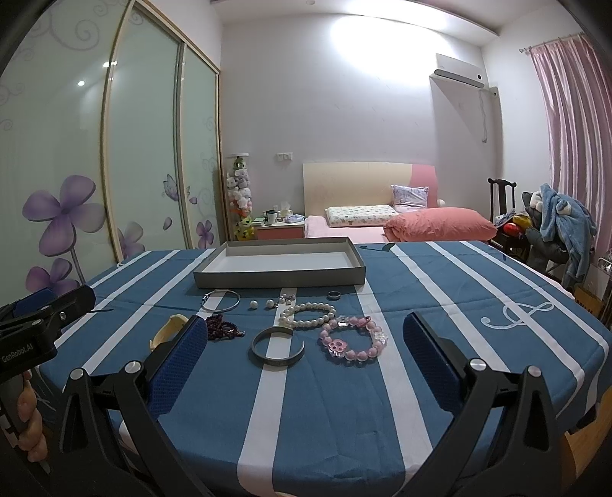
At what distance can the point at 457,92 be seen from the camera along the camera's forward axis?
2.007m

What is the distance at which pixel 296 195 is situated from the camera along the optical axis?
96.87 inches

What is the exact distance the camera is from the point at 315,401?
19.2 centimetres

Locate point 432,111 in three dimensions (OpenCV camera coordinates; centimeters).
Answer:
(148.2, -159.6, 212.2)

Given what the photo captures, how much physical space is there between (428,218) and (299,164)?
1.508 m

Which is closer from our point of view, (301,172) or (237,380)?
(237,380)

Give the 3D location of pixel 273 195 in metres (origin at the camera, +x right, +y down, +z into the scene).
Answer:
(-0.337, -0.557, 2.462)

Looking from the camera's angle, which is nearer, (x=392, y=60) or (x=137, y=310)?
(x=137, y=310)

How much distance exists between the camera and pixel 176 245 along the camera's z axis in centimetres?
154.9

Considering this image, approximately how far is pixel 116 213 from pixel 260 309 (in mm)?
1100

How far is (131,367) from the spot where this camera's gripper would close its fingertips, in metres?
0.095

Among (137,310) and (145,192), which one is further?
(145,192)

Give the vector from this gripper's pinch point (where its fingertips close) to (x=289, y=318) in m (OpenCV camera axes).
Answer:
(-0.024, 0.066, 0.207)

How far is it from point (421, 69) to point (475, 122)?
0.957 meters

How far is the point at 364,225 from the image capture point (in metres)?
2.007

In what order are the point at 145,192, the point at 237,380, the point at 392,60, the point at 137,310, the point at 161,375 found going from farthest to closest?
the point at 392,60, the point at 145,192, the point at 137,310, the point at 237,380, the point at 161,375

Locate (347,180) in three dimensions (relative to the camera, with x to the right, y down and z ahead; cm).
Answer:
(43.3, -69.5, 233.8)

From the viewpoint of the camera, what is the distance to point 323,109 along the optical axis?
85.98 inches

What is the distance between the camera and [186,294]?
0.407 metres

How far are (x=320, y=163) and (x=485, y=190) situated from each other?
2183 mm

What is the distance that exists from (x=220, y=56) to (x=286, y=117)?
122.4 centimetres

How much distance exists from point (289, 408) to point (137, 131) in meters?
1.538

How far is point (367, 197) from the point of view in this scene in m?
2.363

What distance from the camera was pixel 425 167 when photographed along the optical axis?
2.258m

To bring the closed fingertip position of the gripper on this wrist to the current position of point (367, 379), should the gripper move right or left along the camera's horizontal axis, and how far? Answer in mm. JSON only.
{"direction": "right", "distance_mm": 64}

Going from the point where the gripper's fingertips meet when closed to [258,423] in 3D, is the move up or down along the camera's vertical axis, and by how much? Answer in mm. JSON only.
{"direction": "down", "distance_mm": 122}

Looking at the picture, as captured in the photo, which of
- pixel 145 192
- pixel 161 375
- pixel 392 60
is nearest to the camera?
pixel 161 375
